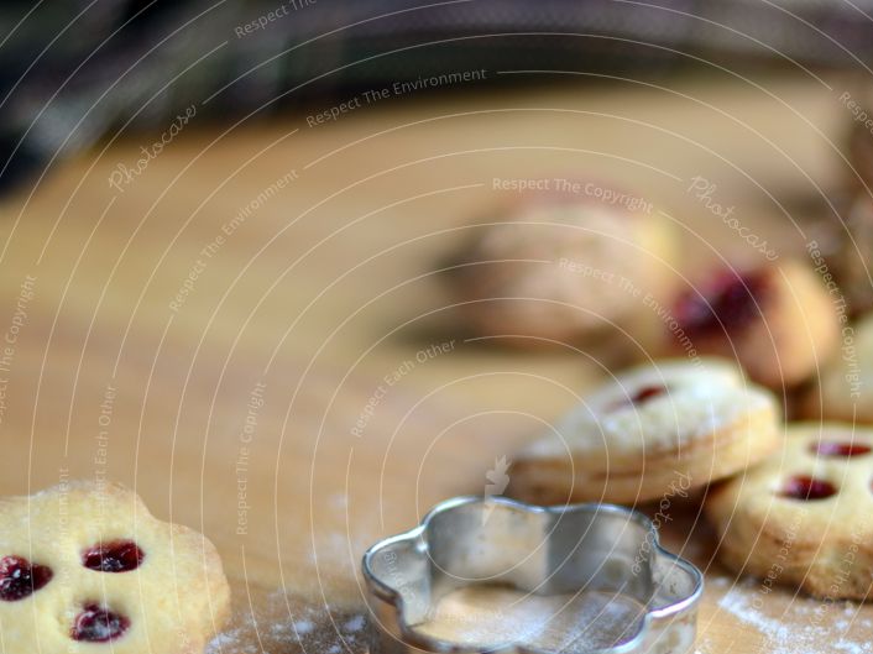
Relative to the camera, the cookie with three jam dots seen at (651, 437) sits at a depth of 33.8 centimeters.
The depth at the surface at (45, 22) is 48.6 centimeters.
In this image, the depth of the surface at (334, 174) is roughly 47.2 centimeters.
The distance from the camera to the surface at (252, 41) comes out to 47.5 centimeters.
